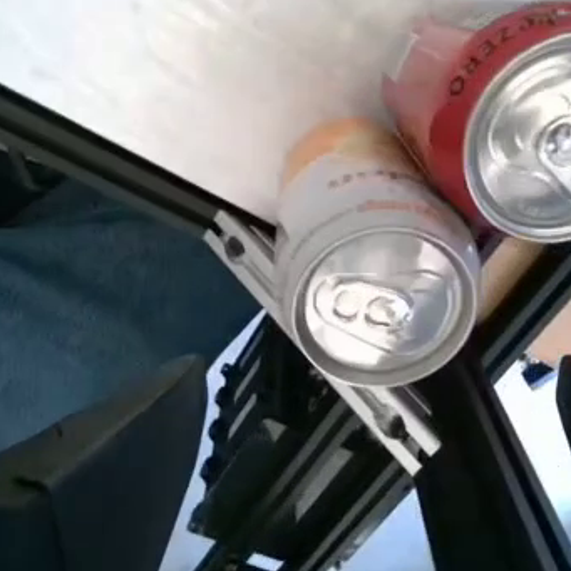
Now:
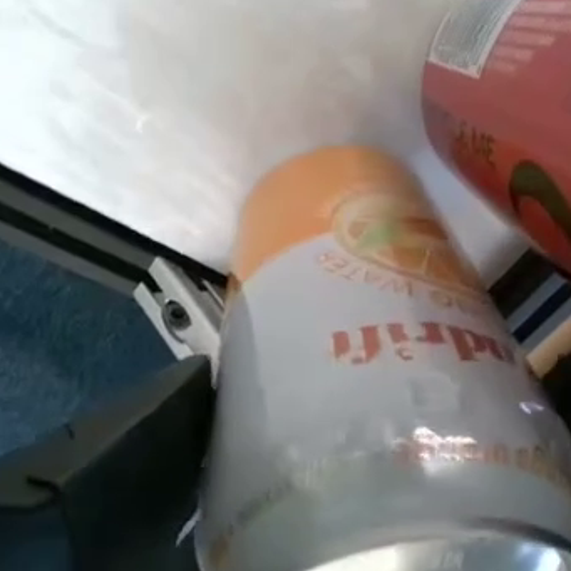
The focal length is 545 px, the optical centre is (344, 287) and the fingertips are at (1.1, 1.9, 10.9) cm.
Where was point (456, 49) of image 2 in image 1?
[390, 68]
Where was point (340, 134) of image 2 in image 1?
[339, 116]
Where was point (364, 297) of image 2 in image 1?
[347, 167]
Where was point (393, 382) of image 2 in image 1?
[357, 195]
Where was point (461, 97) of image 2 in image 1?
[392, 92]
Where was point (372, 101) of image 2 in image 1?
[360, 94]
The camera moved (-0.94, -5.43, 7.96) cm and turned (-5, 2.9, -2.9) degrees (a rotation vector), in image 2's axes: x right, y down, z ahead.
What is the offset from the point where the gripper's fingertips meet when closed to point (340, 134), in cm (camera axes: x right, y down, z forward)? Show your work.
Same point in image 1: (339, 116)
Lens distortion: small
With the camera's turn undone = (339, 116) rotated by (5, -2.9, 2.9) degrees = (321, 61)
Shift in y = 61 − 134 = -73 px
Pixels from centre = 61 − 287 = -226 px
Depth = (focal length × move down − pixels from centre × move ahead) / shift = (545 × (-5.43) − (-226) × 7.96) / (-73) = (-2959.35 − (-1798.96)) / (-73) = -1160.39 / (-73) = 15.9 cm
Right of the camera = (x − centre x) × depth / focal length = (340 − 344) × 15.9 / 545 = -0.1 cm
Down from the camera = (y − centre y) × depth / focal length = (134 − 287) × 15.9 / 545 = -4.5 cm
From the fingertips = (right, down, depth) − fingertips = (-0.1, -4.5, 15.9) − (1.1, 1.9, 10.9) = (-1.2, -6.4, 5.0) cm
Between the fingers? no
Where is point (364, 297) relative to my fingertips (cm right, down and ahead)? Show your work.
Same point in image 1: (347, 167)
Lens distortion: small
With the camera's turn undone = (347, 167) rotated by (5, -2.9, 2.9) degrees = (327, 116)
Shift in y = 116 − 297 = -181 px
Pixels from centre = 116 − 287 = -171 px
Depth = (focal length × move down − pixels from centre × move ahead) / shift = (545 × (-5.43) − (-171) × 7.96) / (-181) = (-2959.35 − (-1361.16)) / (-181) = -1598.19 / (-181) = 8.8 cm
Right of the camera = (x − centre x) × depth / focal length = (364 − 344) × 8.8 / 545 = 0.3 cm
Down from the camera = (y − centre y) × depth / focal length = (297 − 287) × 8.8 / 545 = 0.2 cm
From the fingertips = (right, down, depth) − fingertips = (0.3, 0.2, 8.8) − (1.1, 1.9, 10.9) = (-0.8, -1.7, -2.1) cm
Between the fingers? no
